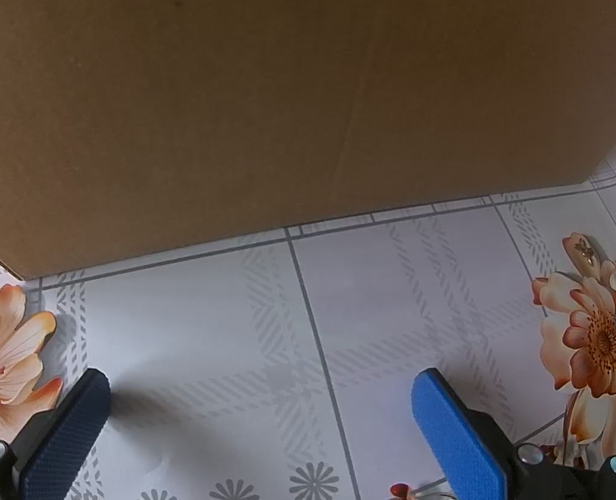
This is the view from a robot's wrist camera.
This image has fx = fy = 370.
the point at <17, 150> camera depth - 68 millimeters
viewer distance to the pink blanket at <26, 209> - not found
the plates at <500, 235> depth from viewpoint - no plates visible
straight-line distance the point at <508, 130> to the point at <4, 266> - 190 millimeters
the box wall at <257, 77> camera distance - 76 millimeters
